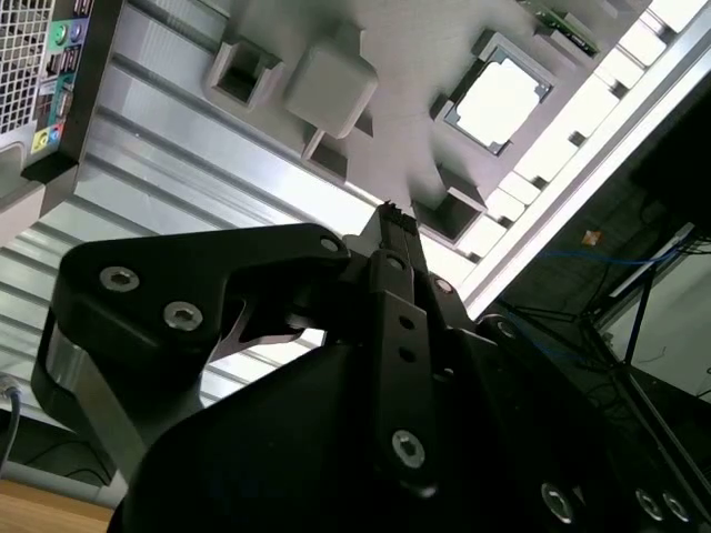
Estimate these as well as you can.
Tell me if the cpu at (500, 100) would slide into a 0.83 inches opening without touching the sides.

No.

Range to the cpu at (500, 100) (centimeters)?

28.4 centimeters.

